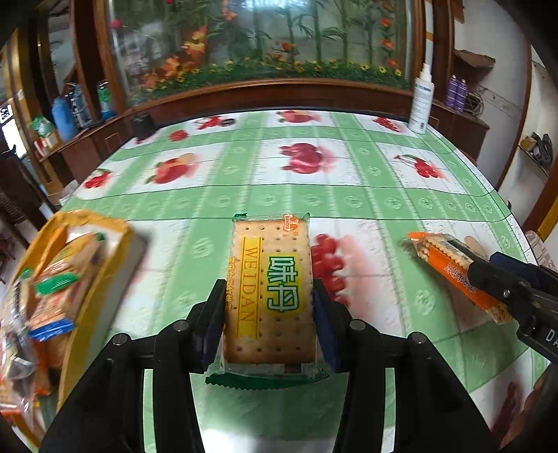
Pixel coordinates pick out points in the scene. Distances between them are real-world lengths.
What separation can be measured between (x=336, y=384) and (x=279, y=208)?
0.17 meters

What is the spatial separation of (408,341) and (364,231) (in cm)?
14.6

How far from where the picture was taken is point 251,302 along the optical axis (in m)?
0.10

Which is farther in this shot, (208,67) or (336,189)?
(208,67)

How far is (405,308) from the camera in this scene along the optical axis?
0.14m

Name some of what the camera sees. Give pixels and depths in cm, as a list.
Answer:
- desk (349,195): 23.6 cm
- green cracker packet (270,296): 10.5 cm
- yellow snack bag (84,251): 15.2 cm
- white spray bottle (422,101): 31.9 cm

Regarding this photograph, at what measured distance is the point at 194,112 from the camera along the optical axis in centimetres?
103.2

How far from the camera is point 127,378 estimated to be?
0.05 meters

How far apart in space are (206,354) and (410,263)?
0.607 ft

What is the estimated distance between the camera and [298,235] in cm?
13.1

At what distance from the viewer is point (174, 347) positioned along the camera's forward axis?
0.06 meters

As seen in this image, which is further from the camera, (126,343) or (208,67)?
(208,67)

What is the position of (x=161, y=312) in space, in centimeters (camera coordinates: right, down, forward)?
(-8.9, 7.0, 15.4)

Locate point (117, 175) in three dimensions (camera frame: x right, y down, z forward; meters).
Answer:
(-0.293, -0.104, 0.334)

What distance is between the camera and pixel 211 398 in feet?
0.36

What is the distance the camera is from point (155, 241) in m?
0.21

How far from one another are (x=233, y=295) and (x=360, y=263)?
11.9 cm

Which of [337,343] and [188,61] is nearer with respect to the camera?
[337,343]
